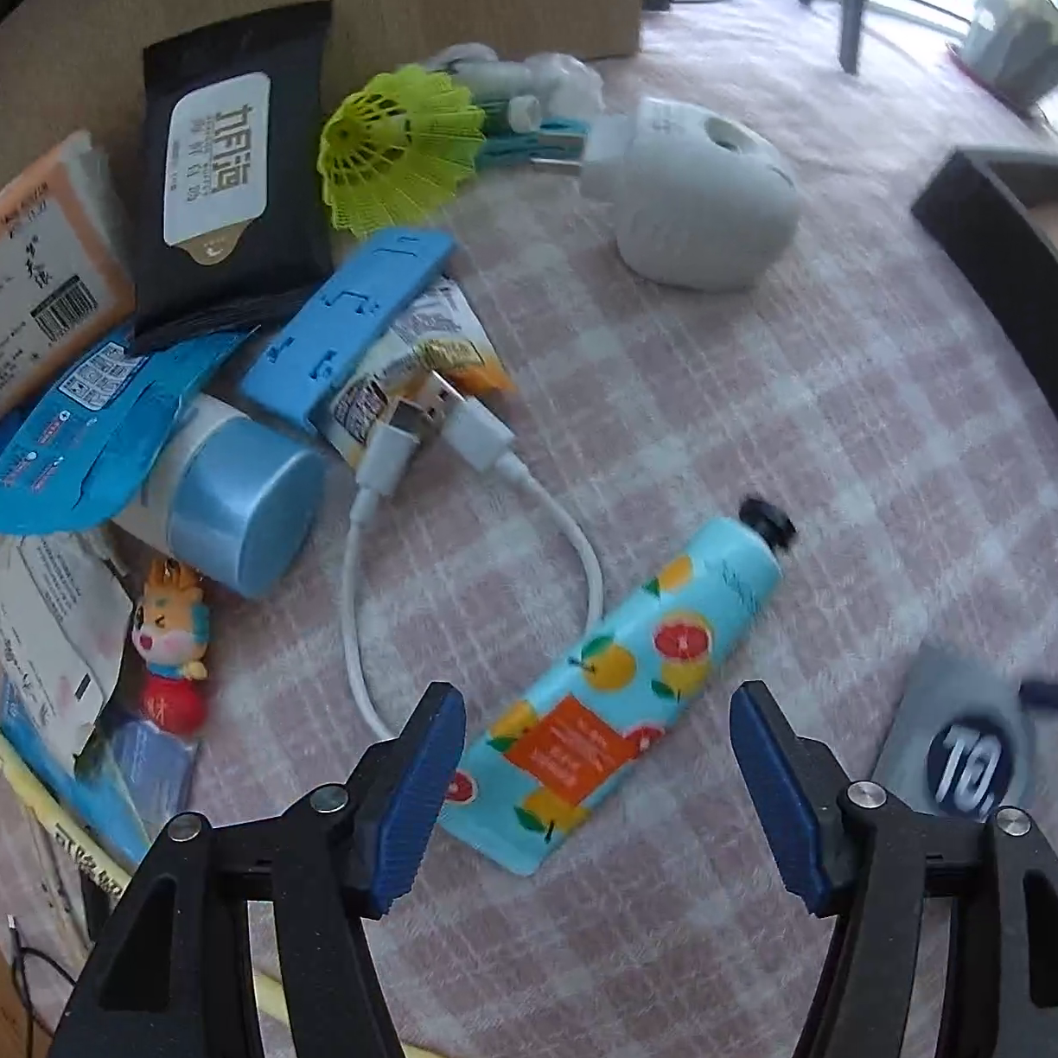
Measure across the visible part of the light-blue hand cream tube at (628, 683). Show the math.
True span ~ 3.3 cm
Edges: (581, 638), (672, 725)
Span in pixels = sqrt((672 - 581)**2 + (725 - 638)**2) = 126 px
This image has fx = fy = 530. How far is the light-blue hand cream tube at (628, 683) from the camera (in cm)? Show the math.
Distance from the camera = focal length * true span / span in pixels = 530 * 3.3 / 126 = 13.9 cm
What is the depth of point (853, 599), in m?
0.154
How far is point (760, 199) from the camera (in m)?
0.130
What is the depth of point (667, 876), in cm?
13.5
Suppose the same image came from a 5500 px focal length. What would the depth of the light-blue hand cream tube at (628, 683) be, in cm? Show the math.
Distance from the camera = focal length * true span / span in pixels = 5500 * 3.3 / 126 = 144.0 cm
